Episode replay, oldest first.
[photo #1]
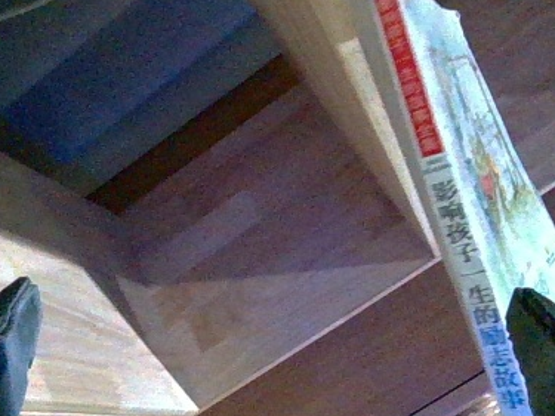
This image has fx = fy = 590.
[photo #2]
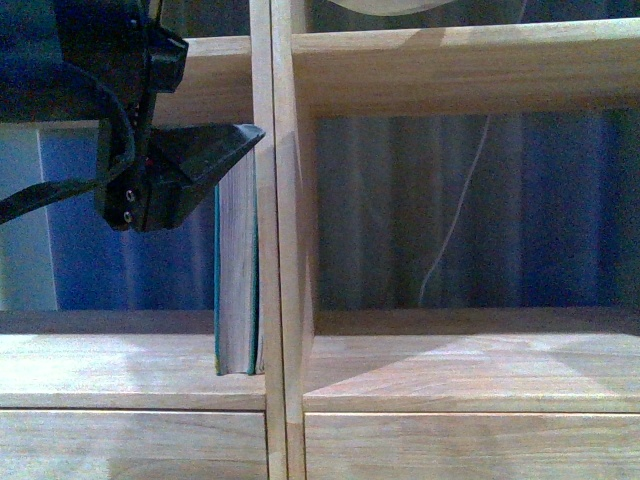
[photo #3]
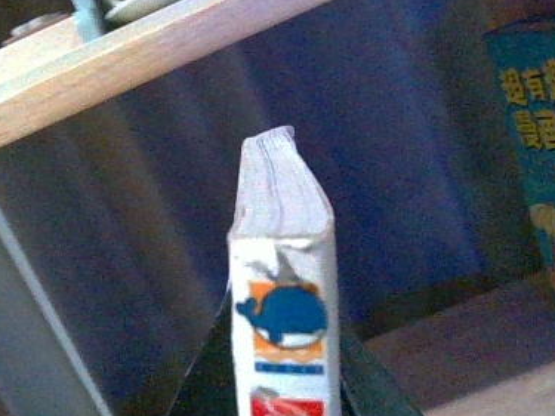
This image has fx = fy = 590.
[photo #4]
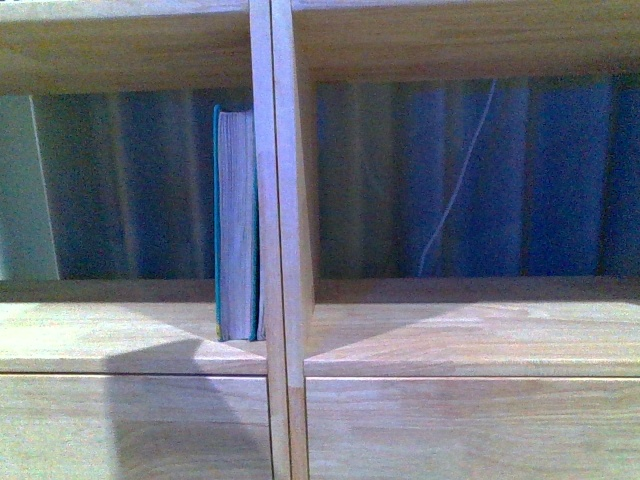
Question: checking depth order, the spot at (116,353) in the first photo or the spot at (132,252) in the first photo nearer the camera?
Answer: spot at (116,353) in the first photo

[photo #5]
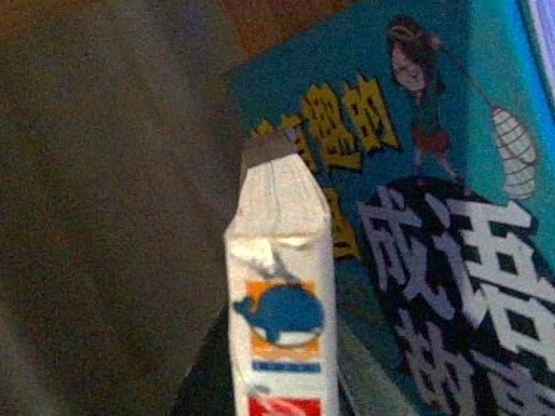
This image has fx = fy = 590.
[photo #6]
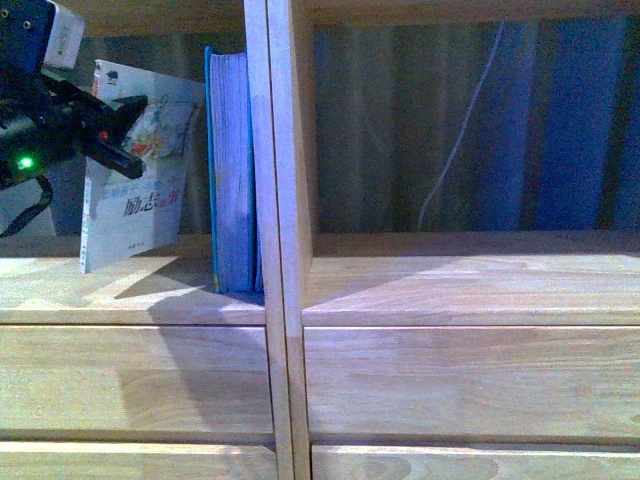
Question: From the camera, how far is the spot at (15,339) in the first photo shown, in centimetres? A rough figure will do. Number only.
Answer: 9

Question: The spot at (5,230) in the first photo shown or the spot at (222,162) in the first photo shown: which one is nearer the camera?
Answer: spot at (5,230) in the first photo shown

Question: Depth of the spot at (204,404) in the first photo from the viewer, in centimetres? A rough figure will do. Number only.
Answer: 70

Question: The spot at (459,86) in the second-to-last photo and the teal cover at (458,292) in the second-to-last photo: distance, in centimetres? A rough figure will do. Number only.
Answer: 6

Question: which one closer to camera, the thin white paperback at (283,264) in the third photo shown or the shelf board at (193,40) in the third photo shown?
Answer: thin white paperback

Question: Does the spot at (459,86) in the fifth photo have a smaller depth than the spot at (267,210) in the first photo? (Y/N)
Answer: Y.

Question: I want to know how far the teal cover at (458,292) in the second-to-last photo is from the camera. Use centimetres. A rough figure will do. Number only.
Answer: 16

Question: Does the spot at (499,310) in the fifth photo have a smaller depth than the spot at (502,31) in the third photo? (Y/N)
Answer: Y.

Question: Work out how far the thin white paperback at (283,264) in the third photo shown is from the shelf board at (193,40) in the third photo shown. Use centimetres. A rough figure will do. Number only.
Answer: 18

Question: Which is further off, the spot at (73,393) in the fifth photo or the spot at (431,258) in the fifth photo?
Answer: spot at (73,393) in the fifth photo

